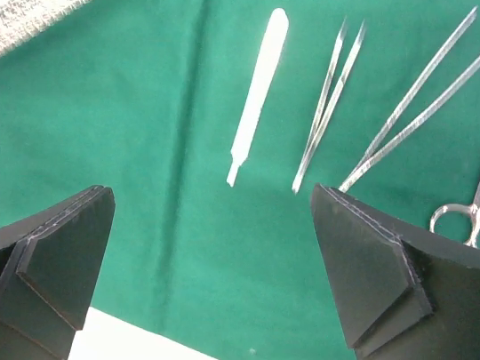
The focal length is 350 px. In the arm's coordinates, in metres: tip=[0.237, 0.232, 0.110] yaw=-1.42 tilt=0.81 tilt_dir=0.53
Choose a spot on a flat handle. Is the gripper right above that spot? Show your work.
Flat handle: at (257, 107)
Going straight down, the gripper lands at: (263, 153)
Offset right in the picture: about -0.005 m
Offset up in the picture: about 0.032 m
Picture right, in the arm's axes = (cos(yaw), sin(yaw)) = (cos(-1.42), sin(-1.42)) = (0.150, -0.989)
Picture up, in the arm's axes = (-sin(yaw), cos(yaw)) = (0.989, 0.150)
Move = offset right * picture right + offset up * picture up = -0.005 * (0.150, -0.989) + 0.032 * (0.989, 0.150) = (0.031, 0.010) m
New position = tip + move = (0.237, 0.232) + (0.031, 0.010) = (0.268, 0.242) m
Distance to move = sqrt(0.031^2 + 0.010^2) = 0.033 m
Lined up (within 0.02 m)? 0.033 >= 0.02, so no
